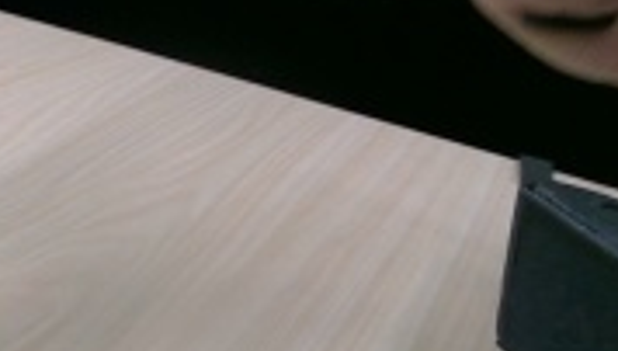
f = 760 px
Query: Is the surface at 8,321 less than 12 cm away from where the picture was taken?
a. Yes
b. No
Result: b
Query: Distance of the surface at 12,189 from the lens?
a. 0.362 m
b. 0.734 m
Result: a
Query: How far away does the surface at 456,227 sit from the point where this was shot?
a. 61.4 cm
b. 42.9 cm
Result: b
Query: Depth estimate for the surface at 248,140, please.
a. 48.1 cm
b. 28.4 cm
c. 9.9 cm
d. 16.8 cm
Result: a
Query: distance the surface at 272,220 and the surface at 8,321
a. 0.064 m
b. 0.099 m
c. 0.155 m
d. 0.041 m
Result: c
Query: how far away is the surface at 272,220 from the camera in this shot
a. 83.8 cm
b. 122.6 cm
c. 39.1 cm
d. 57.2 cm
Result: c
